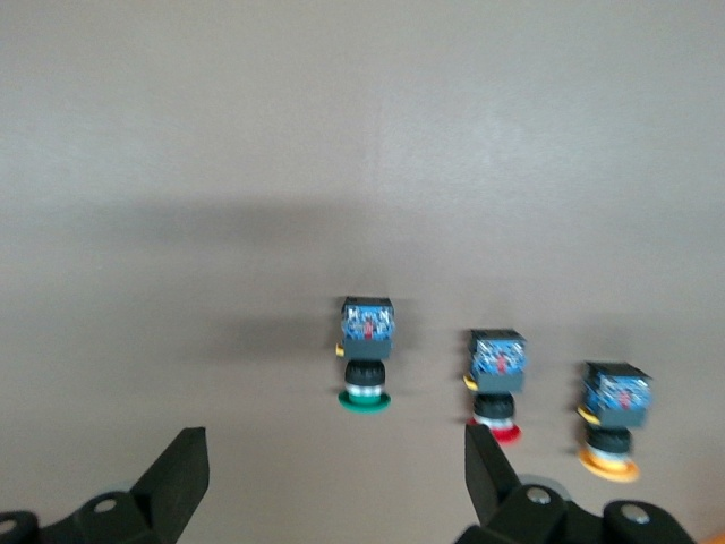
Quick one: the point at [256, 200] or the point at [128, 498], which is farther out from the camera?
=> The point at [256, 200].
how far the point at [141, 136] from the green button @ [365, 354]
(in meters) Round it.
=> Approximately 0.22 m.
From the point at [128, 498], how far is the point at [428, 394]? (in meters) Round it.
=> Approximately 0.26 m.
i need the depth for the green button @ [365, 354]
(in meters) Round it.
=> Approximately 0.30 m.
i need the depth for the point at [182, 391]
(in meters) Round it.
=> Approximately 0.34 m.
